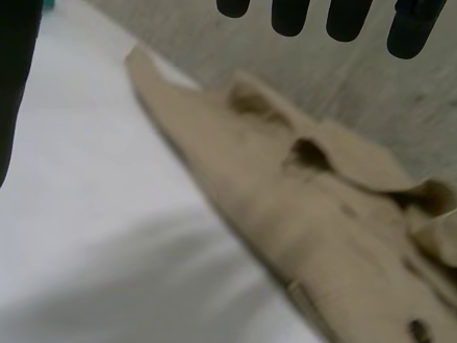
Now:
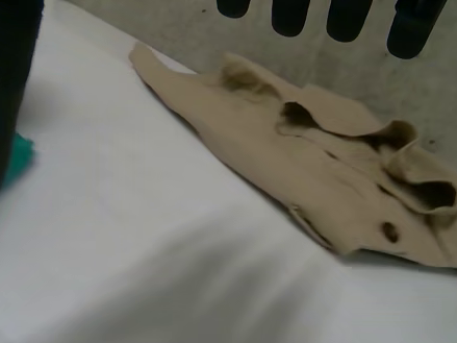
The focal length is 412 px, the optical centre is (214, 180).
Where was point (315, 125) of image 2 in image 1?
[332, 170]
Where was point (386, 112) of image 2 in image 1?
[415, 162]
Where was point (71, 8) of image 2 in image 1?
[77, 2]
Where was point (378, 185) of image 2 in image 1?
[404, 259]
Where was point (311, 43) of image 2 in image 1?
[334, 73]
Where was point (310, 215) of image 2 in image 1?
[317, 298]
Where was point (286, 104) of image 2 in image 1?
[300, 140]
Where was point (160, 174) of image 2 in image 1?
[124, 217]
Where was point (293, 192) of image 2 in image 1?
[297, 260]
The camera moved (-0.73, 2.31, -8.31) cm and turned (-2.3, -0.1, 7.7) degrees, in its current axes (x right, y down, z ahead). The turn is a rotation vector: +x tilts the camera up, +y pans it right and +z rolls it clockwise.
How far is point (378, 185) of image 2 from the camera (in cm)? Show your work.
In image 1: (404, 259)
Lens distortion: small
Without the rotation = (404, 259) rotated by (2.3, 0.1, -7.7) degrees = (412, 216)
Parallax in x = 412 − 378 = 34 px
Pixels from centre = 412 − 214 = 198 px
Depth = (focal length × move right − pixels from centre × move ahead) ÷ parallax = (412 × (-0.73) − 198 × (-8.31)) ÷ 34 = (-300.76 − (-1645.38)) ÷ 34 = 1344.62 ÷ 34 = 39.5 cm
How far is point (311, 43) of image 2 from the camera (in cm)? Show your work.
In image 1: (334, 73)
Lens distortion: small
Without the rotation = (334, 73) rotated by (2.3, 0.1, -7.7) degrees = (320, 40)
Parallax in x = 320 − 311 = 9 px, too small to triangulate
Depth ≈ 61.8 cm
